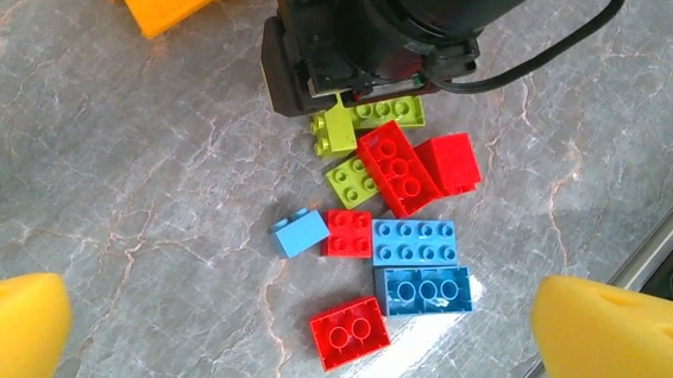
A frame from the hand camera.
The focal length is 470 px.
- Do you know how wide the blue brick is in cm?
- 3.1 cm.
